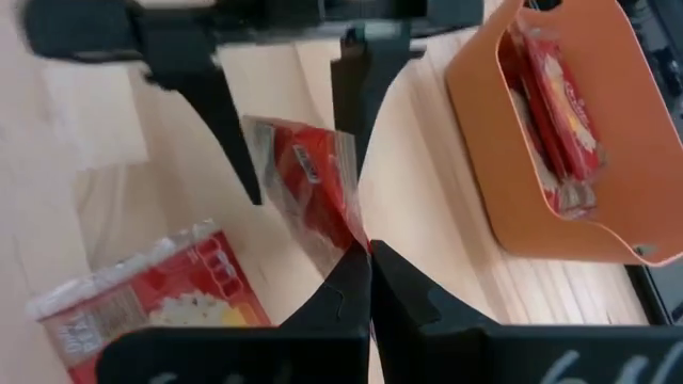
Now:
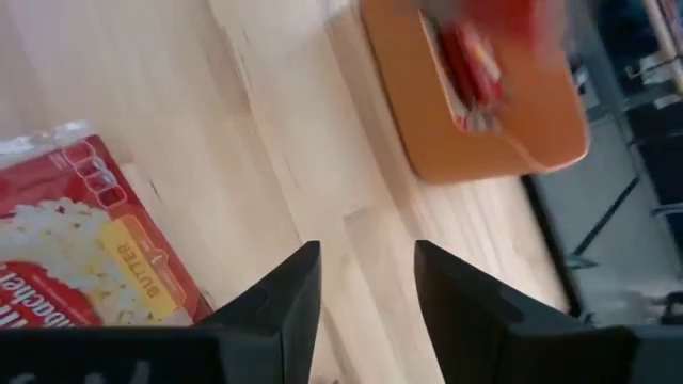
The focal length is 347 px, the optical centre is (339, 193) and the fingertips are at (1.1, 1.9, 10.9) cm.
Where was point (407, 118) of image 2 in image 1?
[492, 191]
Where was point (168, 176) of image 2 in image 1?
[274, 264]
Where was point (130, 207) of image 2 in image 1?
[245, 296]
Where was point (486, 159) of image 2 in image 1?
[581, 244]
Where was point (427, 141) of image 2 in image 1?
[513, 216]
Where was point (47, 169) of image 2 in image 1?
[185, 263]
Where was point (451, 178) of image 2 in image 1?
[537, 252]
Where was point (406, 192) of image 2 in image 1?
[487, 261]
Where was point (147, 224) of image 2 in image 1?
[257, 310]
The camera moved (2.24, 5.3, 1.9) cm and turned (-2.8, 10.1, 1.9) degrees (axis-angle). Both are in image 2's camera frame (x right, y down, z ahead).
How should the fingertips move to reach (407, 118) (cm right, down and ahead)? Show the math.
Match in image 1: (492, 191)
Lens distortion: small
Without the rotation = (492, 191) rotated by (2.8, -10.1, -1.9) degrees = (423, 171)
Disparity in y = 171 - 118 = 53 px
Pixels from centre = 171 - 193 = -22 px
Depth = (focal length × move down - pixels from centre × move ahead) / disparity = (347 × 5.3 - (-22) × 1.9) / 53 = (1839.1 - (-41.8)) / 53 = 1880.9 / 53 = 35.5 cm
Right of the camera = (x - centre x) × depth / focal length = (407 - 339) × 35.5 / 347 = 7.0 cm
Down from the camera = (y - centre y) × depth / focal length = (118 - 193) × 35.5 / 347 = -7.7 cm
From the fingertips = (right, down, depth) - fingertips = (7.0, -7.7, 35.5) - (1.1, 1.9, 10.9) = (5.9, -9.6, 24.6) cm
Between the fingers? no
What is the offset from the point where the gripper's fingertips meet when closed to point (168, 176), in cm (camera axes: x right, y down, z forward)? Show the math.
Match in image 1: (274, 264)
Lens distortion: small
Without the rotation = (274, 264) rotated by (2.8, -10.1, -1.9) degrees = (211, 253)
Disparity in y = 253 - 176 = 77 px
Pixels from centre = 253 - 193 = 60 px
Depth = (focal length × move down - pixels from centre × move ahead) / disparity = (347 × 5.3 - 60 × 1.9) / 77 = (1839.1 - 114) / 77 = 1725.1 / 77 = 22.4 cm
Right of the camera = (x - centre x) × depth / focal length = (168 - 339) × 22.4 / 347 = -11.0 cm
Down from the camera = (y - centre y) × depth / focal length = (176 - 193) × 22.4 / 347 = -1.1 cm
From the fingertips = (right, down, depth) - fingertips = (-11.0, -1.1, 22.4) - (1.1, 1.9, 10.9) = (-12.1, -3.0, 11.5) cm
Between the fingers? no
